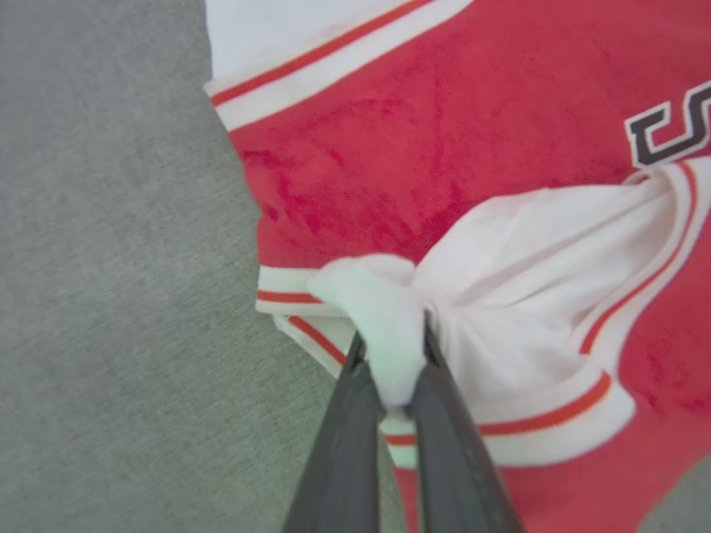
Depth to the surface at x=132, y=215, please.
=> 15.8 centimetres from the camera.
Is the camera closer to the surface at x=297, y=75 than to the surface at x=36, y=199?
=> yes
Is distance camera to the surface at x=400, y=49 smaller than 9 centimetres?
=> no
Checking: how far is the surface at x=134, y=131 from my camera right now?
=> Roughly 16.1 centimetres from the viewpoint.
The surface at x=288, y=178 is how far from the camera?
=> 14.1 centimetres.
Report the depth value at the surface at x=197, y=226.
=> The surface at x=197, y=226 sits about 15.3 centimetres away.
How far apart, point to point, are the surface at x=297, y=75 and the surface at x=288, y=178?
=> 4.0 centimetres
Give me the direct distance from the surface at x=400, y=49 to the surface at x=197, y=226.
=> I'd say 10.6 centimetres.
